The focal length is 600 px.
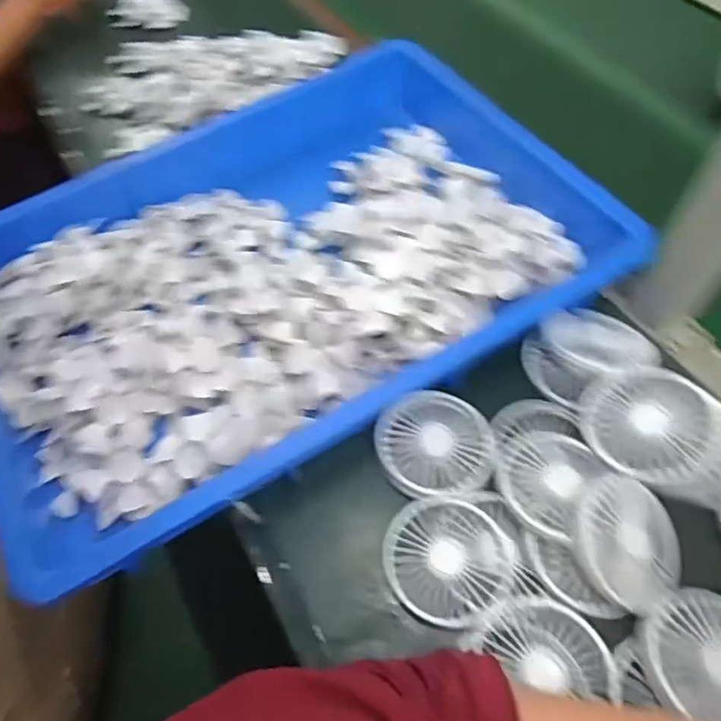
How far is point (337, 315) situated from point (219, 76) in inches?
16.73

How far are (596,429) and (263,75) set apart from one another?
0.57 metres

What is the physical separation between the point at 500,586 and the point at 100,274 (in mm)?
439

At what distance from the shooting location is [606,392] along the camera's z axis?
1.668 feet

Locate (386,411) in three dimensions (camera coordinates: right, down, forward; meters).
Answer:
(0.019, 0.041, 0.515)

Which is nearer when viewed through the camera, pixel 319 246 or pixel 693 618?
pixel 693 618

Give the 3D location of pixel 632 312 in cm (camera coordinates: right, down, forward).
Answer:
(24.6, -4.8, 58.4)

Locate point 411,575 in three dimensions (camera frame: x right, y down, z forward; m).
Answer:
(0.035, 0.159, 0.465)

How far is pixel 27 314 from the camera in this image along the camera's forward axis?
51.9 cm

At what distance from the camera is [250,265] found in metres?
0.56

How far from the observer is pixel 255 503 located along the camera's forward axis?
1.673 feet

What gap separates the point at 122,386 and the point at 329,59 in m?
0.54

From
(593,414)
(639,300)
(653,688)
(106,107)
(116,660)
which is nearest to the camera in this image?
(653,688)

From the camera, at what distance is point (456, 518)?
0.48m

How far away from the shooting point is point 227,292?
55.6 centimetres

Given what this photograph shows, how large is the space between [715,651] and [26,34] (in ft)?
3.29

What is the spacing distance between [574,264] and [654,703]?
352mm

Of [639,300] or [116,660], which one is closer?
[639,300]

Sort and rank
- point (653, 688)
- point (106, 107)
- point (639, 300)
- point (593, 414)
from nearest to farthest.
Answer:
1. point (653, 688)
2. point (593, 414)
3. point (639, 300)
4. point (106, 107)

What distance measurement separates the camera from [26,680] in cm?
86.2

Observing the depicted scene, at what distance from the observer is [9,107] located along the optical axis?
774 millimetres

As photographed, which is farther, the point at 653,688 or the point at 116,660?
the point at 116,660

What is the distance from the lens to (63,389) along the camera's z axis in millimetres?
487
